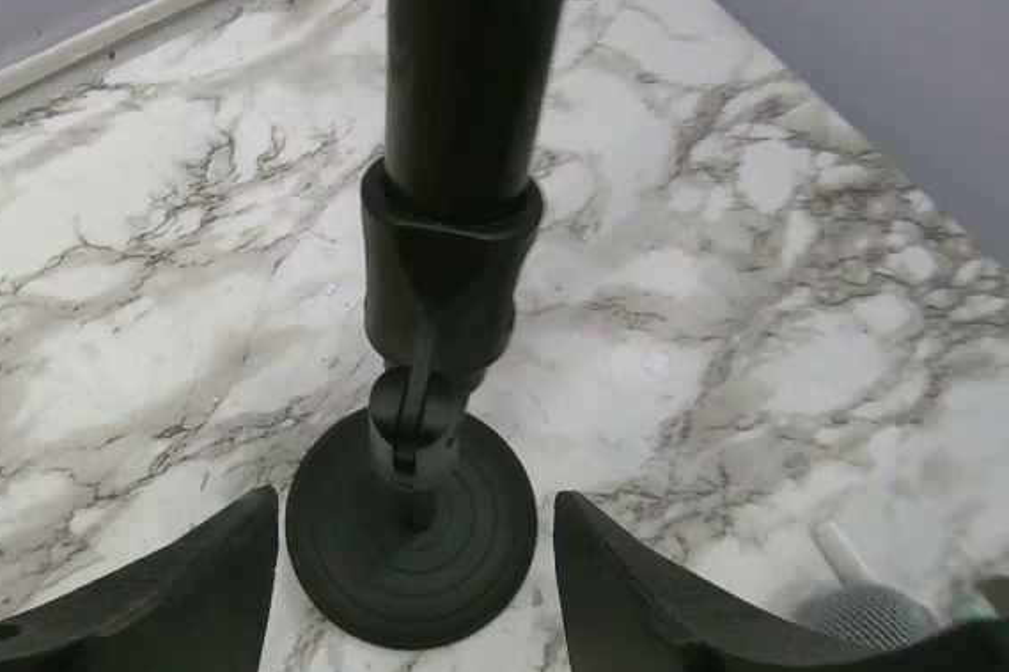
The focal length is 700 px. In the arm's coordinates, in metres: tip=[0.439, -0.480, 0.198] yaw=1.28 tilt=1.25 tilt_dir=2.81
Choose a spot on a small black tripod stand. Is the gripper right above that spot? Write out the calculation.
Small black tripod stand: pixel (412, 502)
Going straight down, the gripper lands at: (387, 597)
Error right in the picture ≈ 0.007 m
Error up in the picture ≈ 0.031 m
Picture right, in the arm's axes = (cos(yaw), sin(yaw)) = (cos(1.28), sin(1.28)) = (0.287, 0.958)
Picture up, in the arm's axes = (-sin(yaw), cos(yaw)) = (-0.958, 0.287)
Move = error right × picture right + error up × picture up = 0.007 × (0.287, 0.958) + 0.031 × (-0.958, 0.287) = (-0.028, 0.016) m
Target = tip + move = (0.439, -0.480) + (-0.028, 0.016) = (0.411, -0.464) m
Length of the move = √((-0.028)² + 0.016²) = 0.032 m
Lined up (within 0.02 m)? 0.032 ≥ 0.02, so no
